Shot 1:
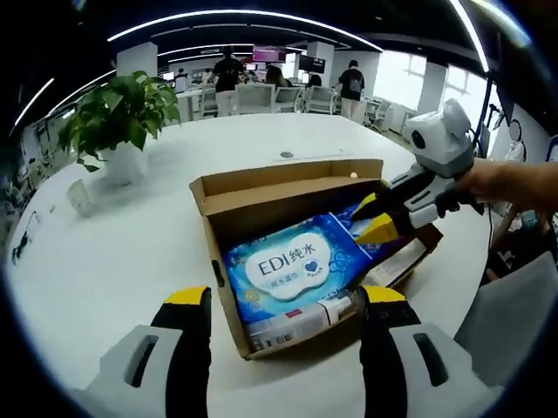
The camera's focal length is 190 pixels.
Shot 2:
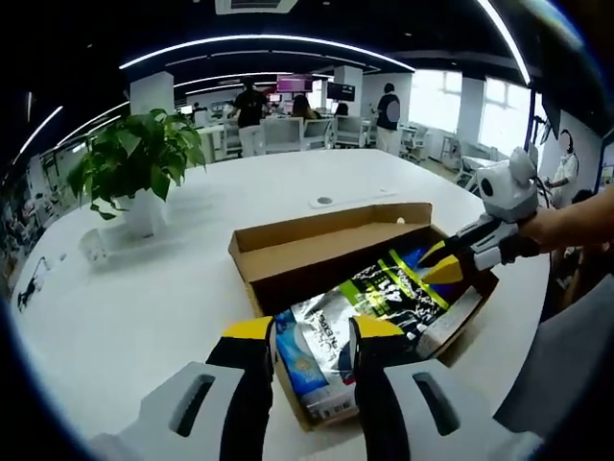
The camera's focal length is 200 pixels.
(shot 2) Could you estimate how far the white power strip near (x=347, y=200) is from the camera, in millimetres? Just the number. 552
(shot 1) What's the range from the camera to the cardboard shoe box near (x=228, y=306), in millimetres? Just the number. 131
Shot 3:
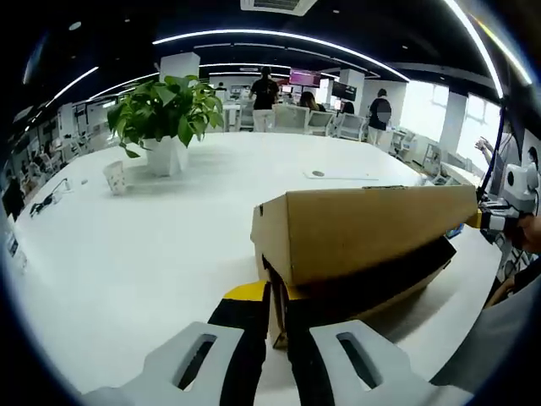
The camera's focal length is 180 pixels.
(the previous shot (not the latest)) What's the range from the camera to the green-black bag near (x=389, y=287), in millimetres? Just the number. 229
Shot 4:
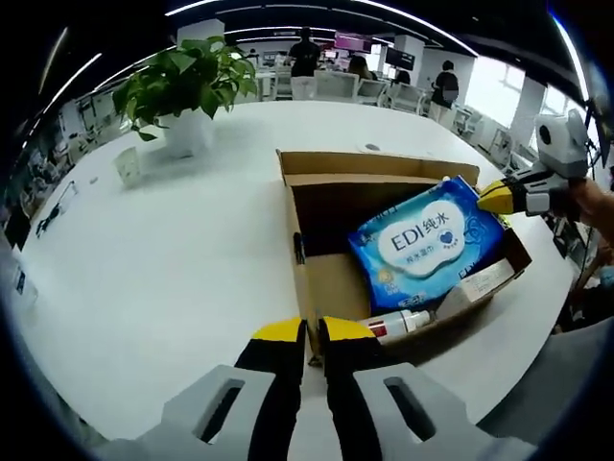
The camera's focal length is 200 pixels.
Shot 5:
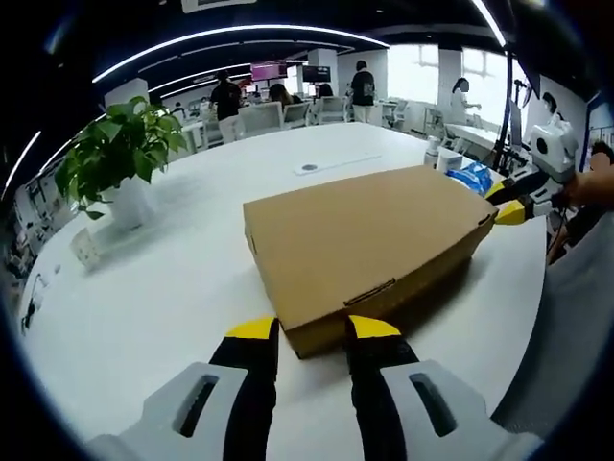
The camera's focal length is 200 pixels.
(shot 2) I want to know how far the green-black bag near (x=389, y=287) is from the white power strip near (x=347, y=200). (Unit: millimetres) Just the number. 356
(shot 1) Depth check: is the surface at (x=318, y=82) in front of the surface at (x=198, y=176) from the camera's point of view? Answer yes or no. No
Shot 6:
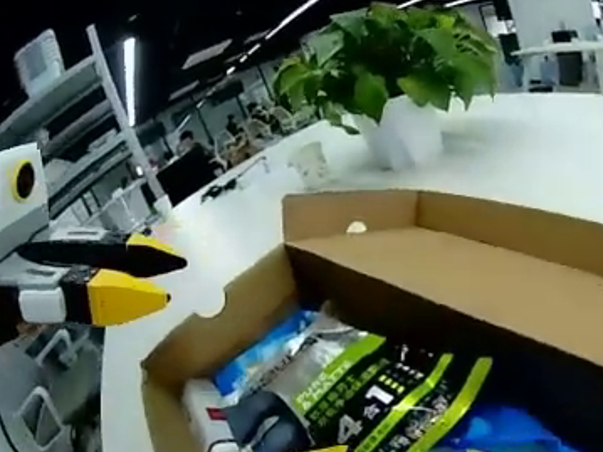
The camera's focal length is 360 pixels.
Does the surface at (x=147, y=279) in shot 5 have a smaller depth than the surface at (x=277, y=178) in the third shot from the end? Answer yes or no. Yes
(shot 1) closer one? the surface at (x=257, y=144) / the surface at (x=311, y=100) surface at (x=257, y=144)
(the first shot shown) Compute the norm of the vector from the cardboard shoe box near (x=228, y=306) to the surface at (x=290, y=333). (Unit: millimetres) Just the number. 64
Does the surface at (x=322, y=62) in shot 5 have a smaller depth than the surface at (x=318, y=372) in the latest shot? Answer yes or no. No
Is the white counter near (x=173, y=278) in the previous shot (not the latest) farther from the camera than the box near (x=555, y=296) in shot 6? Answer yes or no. Yes
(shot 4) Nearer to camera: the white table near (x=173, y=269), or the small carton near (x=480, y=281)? small carton
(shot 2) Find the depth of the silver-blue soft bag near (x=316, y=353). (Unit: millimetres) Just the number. 186
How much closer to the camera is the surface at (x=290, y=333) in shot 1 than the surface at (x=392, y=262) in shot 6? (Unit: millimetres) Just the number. 69
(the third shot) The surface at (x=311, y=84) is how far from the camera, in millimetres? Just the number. 2840
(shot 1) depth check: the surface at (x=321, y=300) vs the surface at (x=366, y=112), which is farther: surface at (x=366, y=112)
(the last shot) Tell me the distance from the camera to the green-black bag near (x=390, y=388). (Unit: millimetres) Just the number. 150
